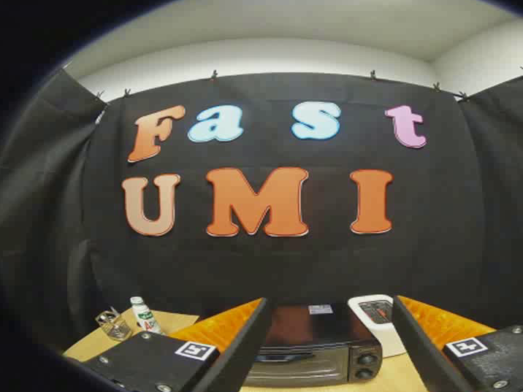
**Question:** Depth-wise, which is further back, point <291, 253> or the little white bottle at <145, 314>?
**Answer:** Point <291, 253>

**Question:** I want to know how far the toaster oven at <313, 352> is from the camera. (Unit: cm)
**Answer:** About 34.2 centimetres

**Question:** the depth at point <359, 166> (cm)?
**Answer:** About 89.3 centimetres

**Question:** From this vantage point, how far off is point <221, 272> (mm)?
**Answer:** About 923 millimetres

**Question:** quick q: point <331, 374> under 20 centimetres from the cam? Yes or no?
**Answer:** No

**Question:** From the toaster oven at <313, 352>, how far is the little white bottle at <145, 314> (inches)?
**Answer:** About 20.4 inches

